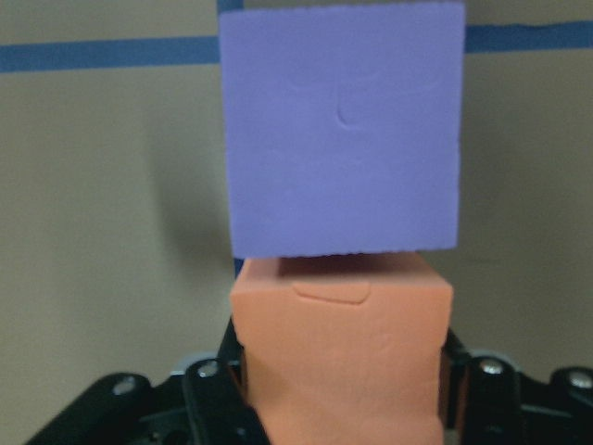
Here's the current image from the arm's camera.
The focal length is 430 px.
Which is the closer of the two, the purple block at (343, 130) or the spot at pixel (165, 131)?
Closer: the purple block at (343, 130)
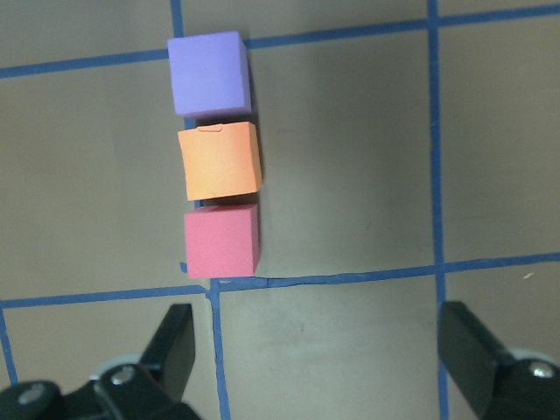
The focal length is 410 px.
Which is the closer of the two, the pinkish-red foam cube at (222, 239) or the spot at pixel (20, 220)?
Closer: the pinkish-red foam cube at (222, 239)
